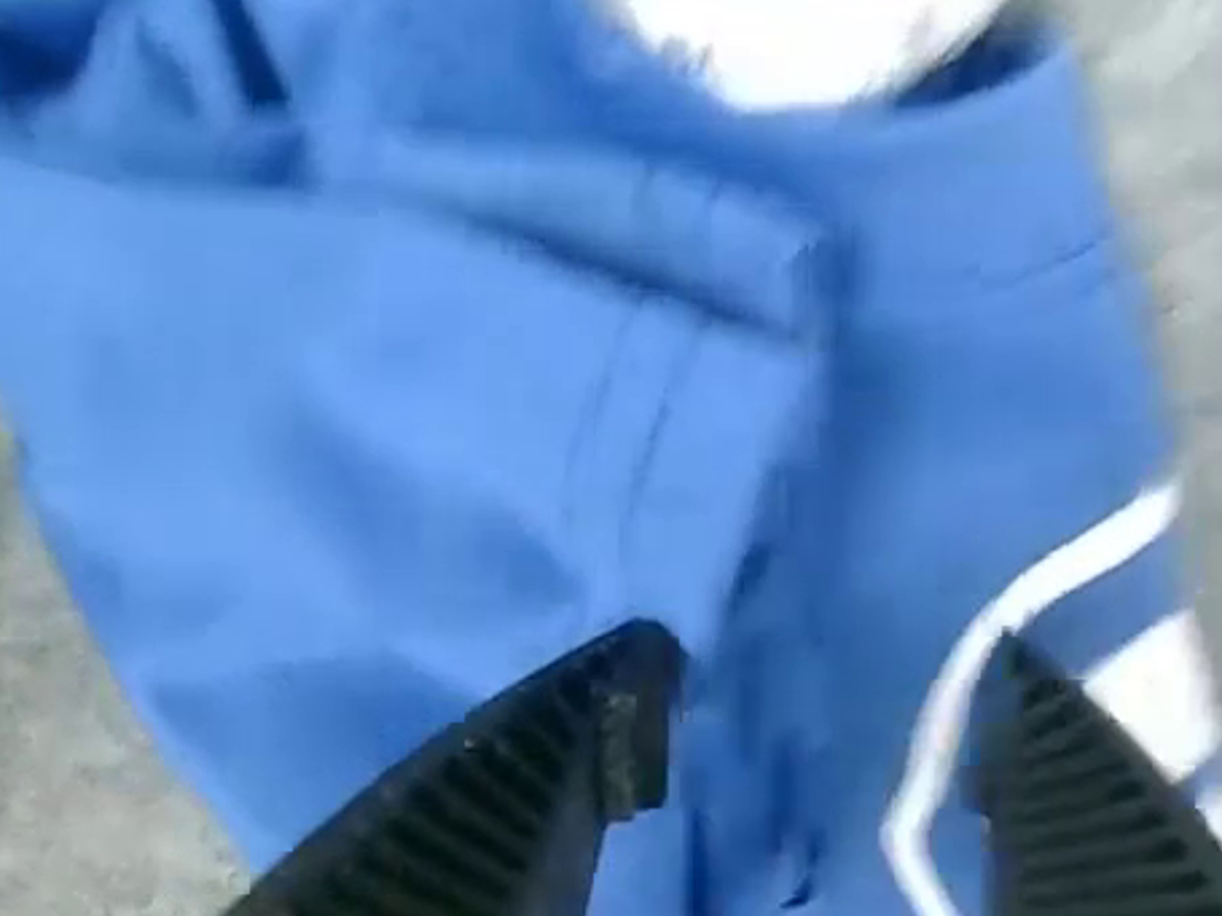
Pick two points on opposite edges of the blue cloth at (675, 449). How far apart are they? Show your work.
Real size ≈ 13.2 cm
Endpoints: (81, 606), (1154, 324)
Size in pixels = √((1154 − 81)² + (606 − 324)²) = 1109 px
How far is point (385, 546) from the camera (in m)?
0.13
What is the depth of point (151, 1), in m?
0.13
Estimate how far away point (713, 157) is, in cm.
13.2
